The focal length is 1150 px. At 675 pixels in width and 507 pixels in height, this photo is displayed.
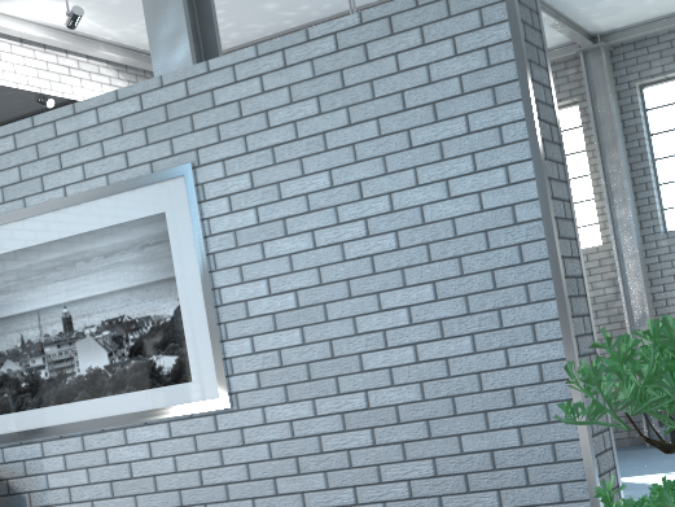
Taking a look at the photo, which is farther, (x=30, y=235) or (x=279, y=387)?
(x=30, y=235)

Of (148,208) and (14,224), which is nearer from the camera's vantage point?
(148,208)

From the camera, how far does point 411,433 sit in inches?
169

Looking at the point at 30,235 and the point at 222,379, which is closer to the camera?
the point at 222,379

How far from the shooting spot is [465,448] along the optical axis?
418 cm

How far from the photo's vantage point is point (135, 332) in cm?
489

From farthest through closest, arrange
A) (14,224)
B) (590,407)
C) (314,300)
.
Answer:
(14,224) > (314,300) > (590,407)

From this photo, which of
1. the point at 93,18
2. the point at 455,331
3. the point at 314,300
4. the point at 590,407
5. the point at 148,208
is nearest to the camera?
the point at 590,407

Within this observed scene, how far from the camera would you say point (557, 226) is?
161 inches

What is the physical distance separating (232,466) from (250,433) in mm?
163

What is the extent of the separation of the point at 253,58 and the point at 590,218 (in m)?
7.55

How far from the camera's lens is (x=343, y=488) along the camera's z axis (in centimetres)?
442

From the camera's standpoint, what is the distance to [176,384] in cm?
478

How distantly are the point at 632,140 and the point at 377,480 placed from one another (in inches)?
301

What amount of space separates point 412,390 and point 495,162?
901 millimetres

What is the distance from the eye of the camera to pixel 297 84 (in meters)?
4.54

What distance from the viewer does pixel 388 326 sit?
4.34 metres

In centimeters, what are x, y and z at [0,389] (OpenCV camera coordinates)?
(-152, 62, 525)

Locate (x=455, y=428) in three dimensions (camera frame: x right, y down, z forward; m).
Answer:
(0.44, 0.65, 4.20)

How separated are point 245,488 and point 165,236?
109 cm

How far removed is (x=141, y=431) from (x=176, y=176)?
108 cm

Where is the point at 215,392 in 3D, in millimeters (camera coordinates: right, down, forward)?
(-495, 566, 4690)

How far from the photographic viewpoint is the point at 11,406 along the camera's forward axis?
5.22 metres
